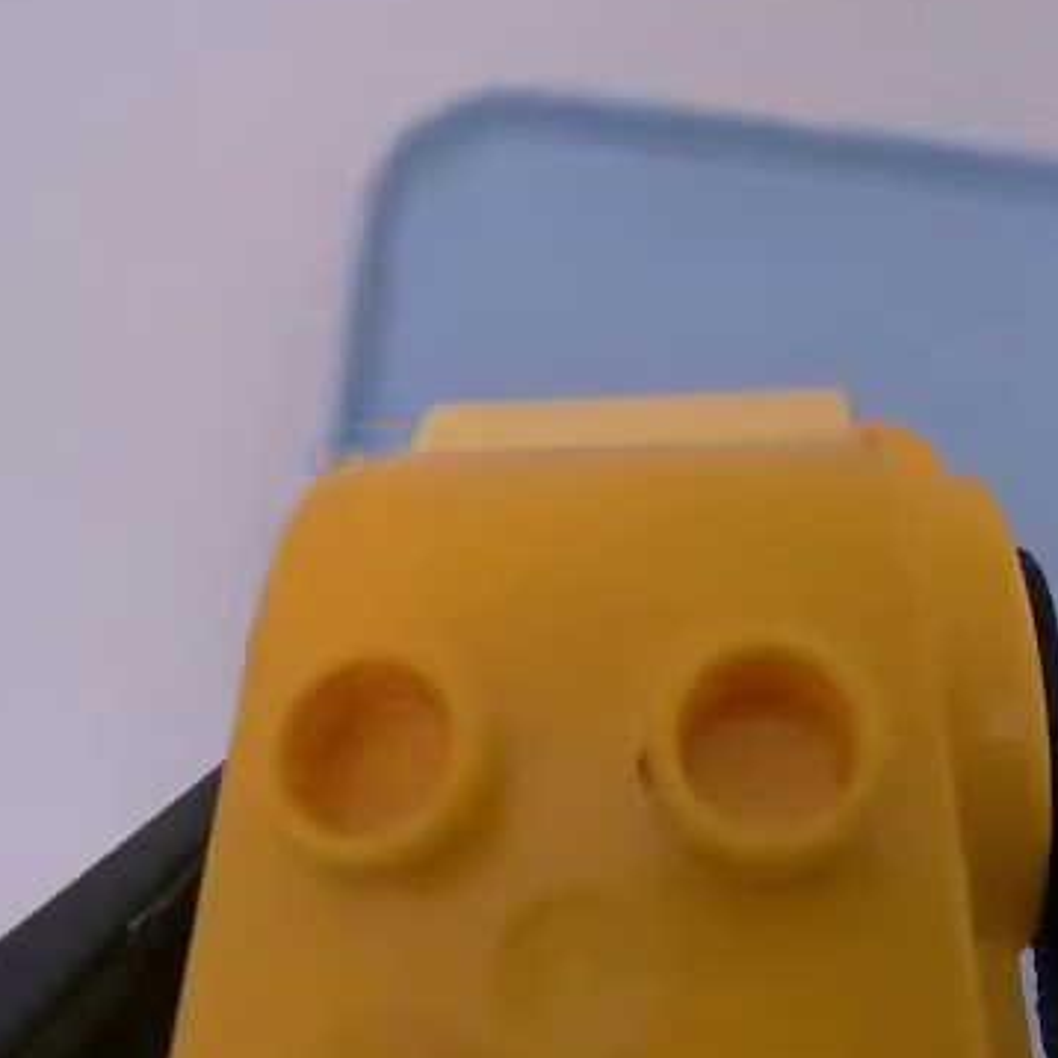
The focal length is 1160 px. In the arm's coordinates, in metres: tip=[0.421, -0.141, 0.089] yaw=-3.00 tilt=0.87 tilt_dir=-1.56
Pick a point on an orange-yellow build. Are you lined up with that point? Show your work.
Orange-yellow build: pixel (562, 808)
Where the gripper would land if it went straight down: (659, 819)
Error right in the picture ~ -0.010 m
Error up in the picture ~ -0.001 m
Picture right, in the arm's axes = (cos(yaw), sin(yaw)) = (cos(-3.00), sin(-3.00)) = (-0.990, -0.141)
Picture up, in the arm's axes = (-sin(yaw), cos(yaw)) = (0.141, -0.990)
Move = error right * picture right + error up * picture up = -0.010 * (-0.990, -0.141) + (-0.001) * (0.141, -0.990) = (0.010, 0.002) m
New position = tip + move = (0.421, -0.141) + (0.010, 0.002) = (0.431, -0.139) m
Distance to move = sqrt(0.010**2 + 0.002**2) = 0.010 m
Lined up (within 0.02 m)? 0.010 < 0.02, so yes
